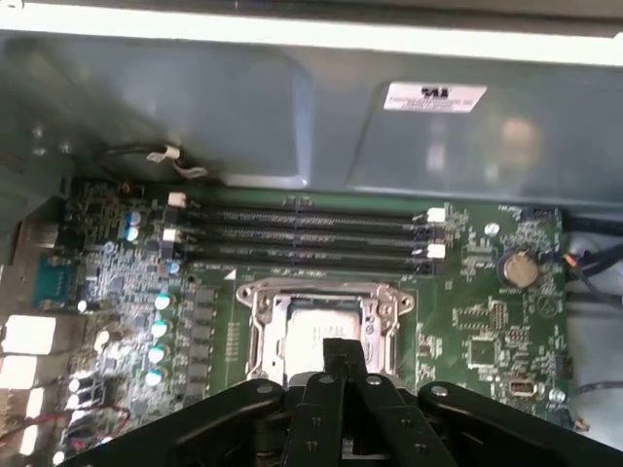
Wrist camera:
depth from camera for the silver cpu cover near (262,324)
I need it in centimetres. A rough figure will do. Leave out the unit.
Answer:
22
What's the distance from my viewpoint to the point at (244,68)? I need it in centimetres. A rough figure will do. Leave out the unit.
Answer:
12
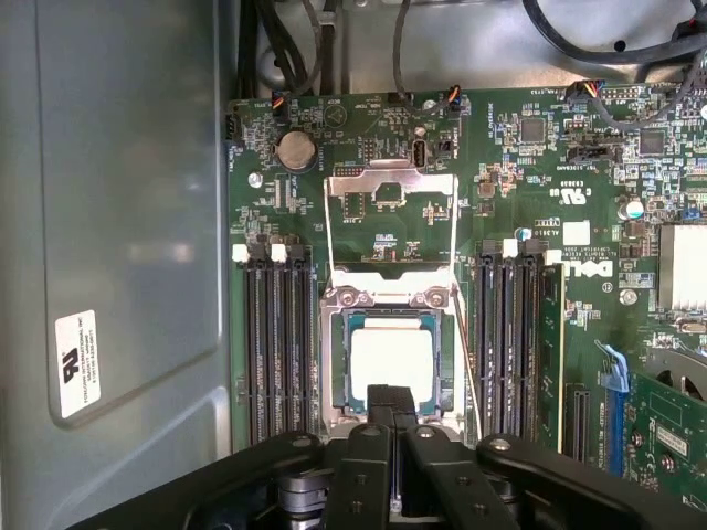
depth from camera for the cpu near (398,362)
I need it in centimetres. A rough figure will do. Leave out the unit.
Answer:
23
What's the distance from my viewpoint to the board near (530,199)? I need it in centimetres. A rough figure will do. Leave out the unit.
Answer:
22
